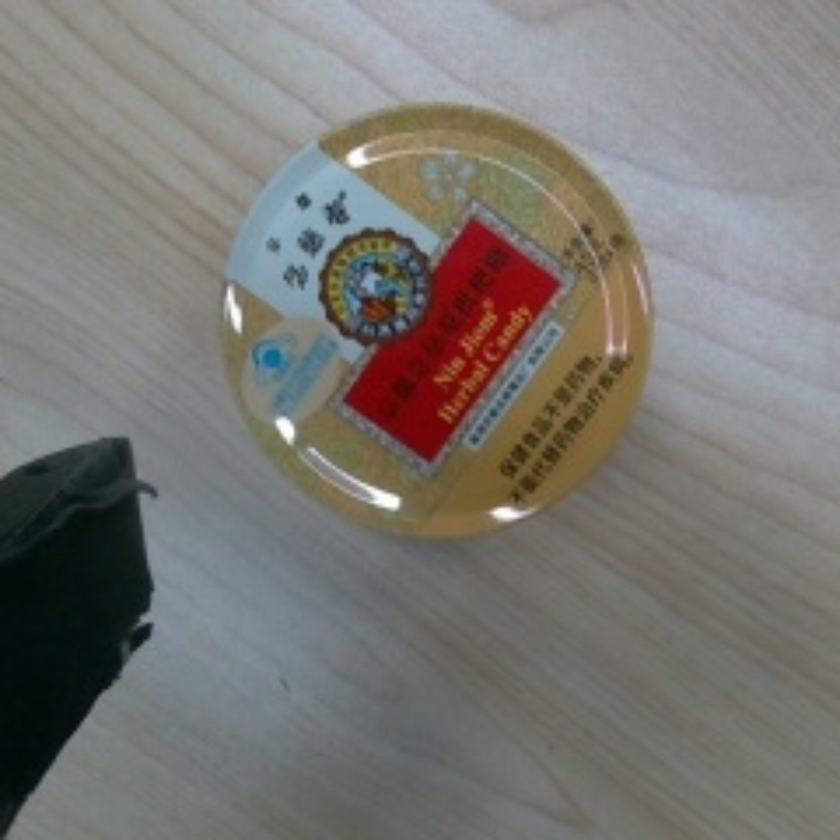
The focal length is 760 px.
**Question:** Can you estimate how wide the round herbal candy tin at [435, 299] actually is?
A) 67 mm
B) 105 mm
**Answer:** A

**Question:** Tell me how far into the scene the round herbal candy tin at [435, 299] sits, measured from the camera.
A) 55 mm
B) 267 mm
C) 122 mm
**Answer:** C

